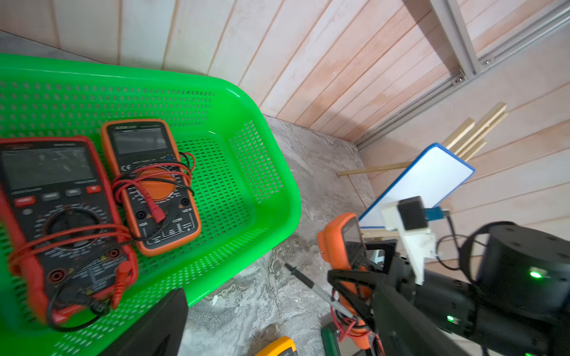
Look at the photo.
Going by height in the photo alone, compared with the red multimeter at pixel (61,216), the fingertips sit lower.
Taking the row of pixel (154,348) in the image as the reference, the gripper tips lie above it.
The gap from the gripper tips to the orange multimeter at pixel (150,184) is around 22.9 cm.
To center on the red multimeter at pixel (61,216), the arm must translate left.
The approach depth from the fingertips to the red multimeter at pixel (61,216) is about 9.2 cm.
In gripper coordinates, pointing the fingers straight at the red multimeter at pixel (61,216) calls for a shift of 20.5 cm to the left and 2.3 cm down.
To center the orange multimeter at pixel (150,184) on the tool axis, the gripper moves 16.2 cm to the left and 2.8 cm down.
